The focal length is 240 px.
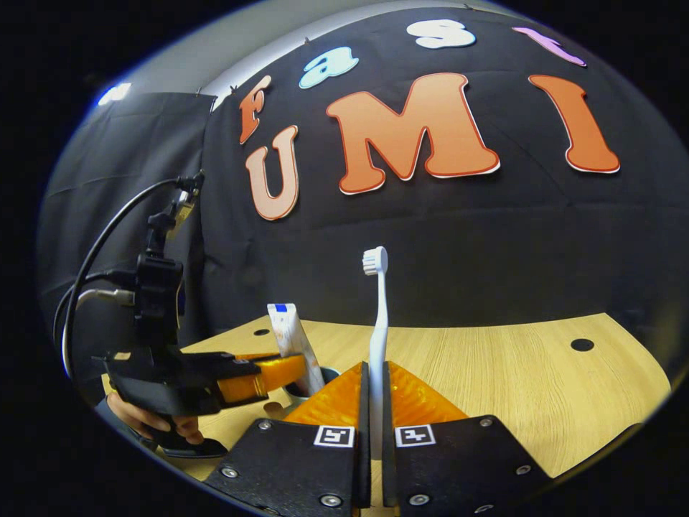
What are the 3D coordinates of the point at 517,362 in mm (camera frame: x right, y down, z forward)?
(268, 188, 252)

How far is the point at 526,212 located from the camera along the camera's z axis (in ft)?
1.063

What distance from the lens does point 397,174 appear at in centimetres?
45.6

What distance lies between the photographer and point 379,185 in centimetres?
48.8

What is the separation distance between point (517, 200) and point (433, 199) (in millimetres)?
175

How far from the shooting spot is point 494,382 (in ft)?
0.743

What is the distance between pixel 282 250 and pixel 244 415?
57.7 cm

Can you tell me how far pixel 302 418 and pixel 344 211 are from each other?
532 millimetres

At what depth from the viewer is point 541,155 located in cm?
26.9

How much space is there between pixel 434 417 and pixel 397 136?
0.526m

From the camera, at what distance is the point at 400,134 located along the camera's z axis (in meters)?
0.422

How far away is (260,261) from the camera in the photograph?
2.727 ft

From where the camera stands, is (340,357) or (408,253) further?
(408,253)

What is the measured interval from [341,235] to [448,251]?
0.267 meters

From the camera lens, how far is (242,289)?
0.898m

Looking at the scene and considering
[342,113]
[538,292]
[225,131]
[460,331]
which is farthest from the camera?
[225,131]

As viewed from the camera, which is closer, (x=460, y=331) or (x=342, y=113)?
(x=460, y=331)

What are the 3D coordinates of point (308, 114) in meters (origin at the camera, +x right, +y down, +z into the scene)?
(-0.123, -0.486, 0.556)

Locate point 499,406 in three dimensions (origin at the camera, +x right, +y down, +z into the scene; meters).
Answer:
(0.181, 0.207, 0.174)

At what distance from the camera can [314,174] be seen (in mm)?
588

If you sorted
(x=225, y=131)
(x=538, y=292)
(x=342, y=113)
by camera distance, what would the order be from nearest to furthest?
(x=538, y=292), (x=342, y=113), (x=225, y=131)

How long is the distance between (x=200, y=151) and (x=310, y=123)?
76.4 centimetres
